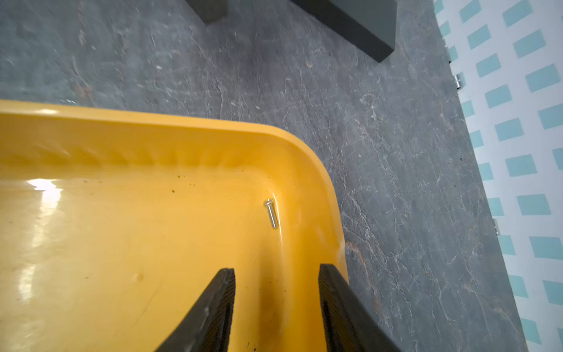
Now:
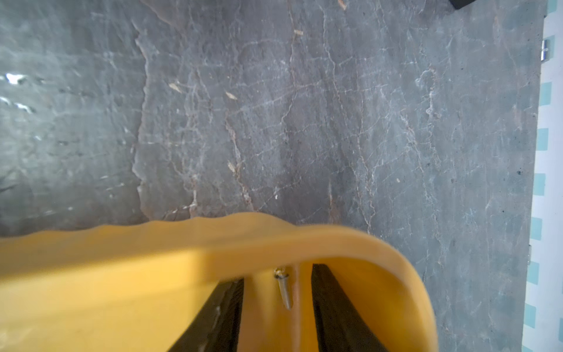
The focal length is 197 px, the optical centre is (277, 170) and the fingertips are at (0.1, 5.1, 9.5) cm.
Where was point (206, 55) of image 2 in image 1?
[245, 90]
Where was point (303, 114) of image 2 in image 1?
[294, 116]
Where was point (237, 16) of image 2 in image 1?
[258, 74]
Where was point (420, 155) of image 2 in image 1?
[372, 141]
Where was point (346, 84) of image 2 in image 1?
[316, 102]
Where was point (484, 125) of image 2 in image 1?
[419, 126]
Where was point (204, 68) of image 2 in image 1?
[245, 95]
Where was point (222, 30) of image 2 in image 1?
[252, 80]
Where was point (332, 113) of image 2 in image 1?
[310, 116]
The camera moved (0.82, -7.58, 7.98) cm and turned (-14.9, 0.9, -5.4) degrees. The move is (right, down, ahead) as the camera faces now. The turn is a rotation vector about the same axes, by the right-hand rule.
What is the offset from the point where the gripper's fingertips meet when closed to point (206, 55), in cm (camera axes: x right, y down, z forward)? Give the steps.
In image 1: (245, 90)
Lens distortion: small
With the camera's turn undone = (245, 90) rotated by (14.9, -0.9, 5.4) degrees = (248, 18)
Shift in x = 248 - 206 = 42 px
Pixels from centre = 248 - 277 = -29 px
Depth = (focal length * move right - pixels from centre * move ahead) / shift = (197 * 0.82 - (-29) * 7.98) / 42 = (161.54 - (-231.42)) / 42 = 392.96 / 42 = 9.4 cm
Right of the camera: about -3.4 cm
Down from the camera: about -5.1 cm
From the fingertips = (right, down, depth) - fingertips = (-3.4, -5.1, 9.4) - (0.1, 5.1, 9.5) = (-3.5, -10.2, -0.1) cm
Between the fingers? no
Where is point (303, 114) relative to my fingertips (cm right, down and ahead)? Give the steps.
In image 1: (294, 116)
Lens distortion: small, but non-square pixels can throw off triangulation
Estimated depth: about 11.5 cm
Right of the camera: about 1.5 cm
Down from the camera: about -3.0 cm
From the fingertips = (right, down, depth) - fingertips = (1.5, -3.0, 11.5) - (0.1, 5.1, 9.5) = (1.4, -8.1, 2.0) cm
Between the fingers? no
